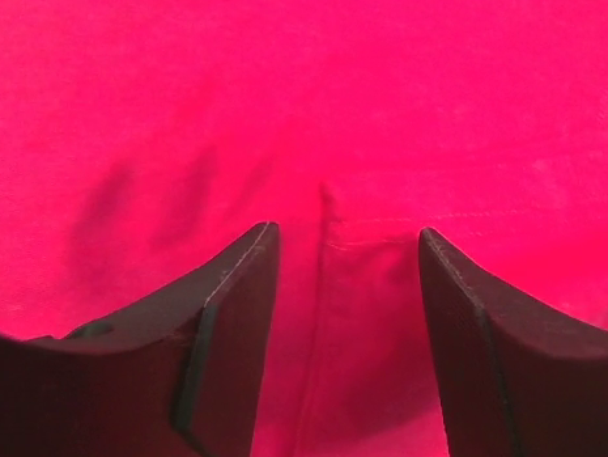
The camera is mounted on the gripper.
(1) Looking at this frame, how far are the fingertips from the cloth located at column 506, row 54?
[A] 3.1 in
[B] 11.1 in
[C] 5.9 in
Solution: A
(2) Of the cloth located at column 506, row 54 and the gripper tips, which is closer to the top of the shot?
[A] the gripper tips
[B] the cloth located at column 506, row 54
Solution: B
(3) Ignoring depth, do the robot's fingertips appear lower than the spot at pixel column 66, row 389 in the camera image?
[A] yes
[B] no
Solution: B
